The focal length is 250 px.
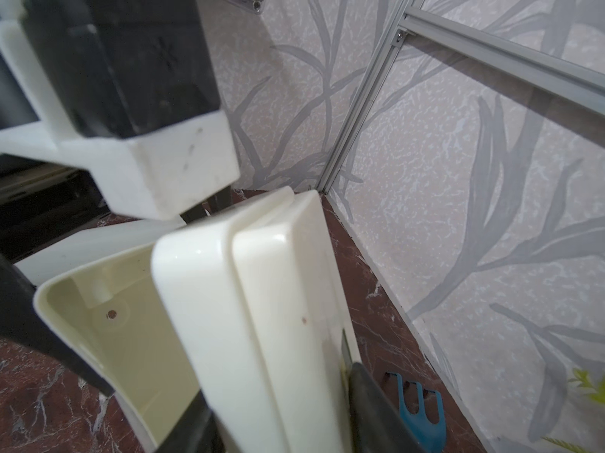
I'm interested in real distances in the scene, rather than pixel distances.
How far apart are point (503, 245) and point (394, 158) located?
0.827 ft

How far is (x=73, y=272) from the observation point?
0.299 ft

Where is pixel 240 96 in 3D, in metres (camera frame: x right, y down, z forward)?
(-0.130, -0.250, 0.519)

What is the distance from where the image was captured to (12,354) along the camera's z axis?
0.25 m

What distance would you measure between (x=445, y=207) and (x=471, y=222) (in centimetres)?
4.9

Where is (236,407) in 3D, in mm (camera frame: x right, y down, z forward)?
(-18, 45, 67)

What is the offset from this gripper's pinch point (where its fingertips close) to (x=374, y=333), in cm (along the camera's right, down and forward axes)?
(12.8, 12.3, 35.4)

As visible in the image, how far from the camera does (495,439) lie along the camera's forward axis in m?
0.41

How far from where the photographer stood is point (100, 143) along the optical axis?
53 millimetres

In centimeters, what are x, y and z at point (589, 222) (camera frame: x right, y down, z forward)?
(34.6, -0.4, 33.2)

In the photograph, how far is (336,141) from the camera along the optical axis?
0.68 m

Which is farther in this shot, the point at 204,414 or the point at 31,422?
the point at 31,422

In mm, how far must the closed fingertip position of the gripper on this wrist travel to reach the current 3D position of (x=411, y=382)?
389

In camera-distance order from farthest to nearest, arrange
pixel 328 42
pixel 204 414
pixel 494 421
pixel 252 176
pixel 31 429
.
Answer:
pixel 252 176 → pixel 328 42 → pixel 494 421 → pixel 31 429 → pixel 204 414

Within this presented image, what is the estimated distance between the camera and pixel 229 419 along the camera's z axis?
0.224 ft

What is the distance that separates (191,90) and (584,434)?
1.760 ft

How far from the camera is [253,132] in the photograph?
1.903ft

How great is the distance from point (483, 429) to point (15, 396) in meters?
0.61

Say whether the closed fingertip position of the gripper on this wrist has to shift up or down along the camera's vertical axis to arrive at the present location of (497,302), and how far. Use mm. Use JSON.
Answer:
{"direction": "down", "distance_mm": 59}

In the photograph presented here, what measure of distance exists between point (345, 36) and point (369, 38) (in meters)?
0.06

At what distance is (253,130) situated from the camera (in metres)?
0.58

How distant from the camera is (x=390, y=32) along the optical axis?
0.53 metres

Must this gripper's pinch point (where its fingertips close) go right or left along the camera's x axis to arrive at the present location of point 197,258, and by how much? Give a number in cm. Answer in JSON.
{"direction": "left", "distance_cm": 1.8}

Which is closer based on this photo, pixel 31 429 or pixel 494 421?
pixel 31 429

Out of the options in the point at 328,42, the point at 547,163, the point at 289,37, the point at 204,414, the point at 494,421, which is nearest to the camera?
the point at 204,414

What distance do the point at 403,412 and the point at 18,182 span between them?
43.5 cm

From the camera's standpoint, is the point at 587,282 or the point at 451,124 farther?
the point at 451,124
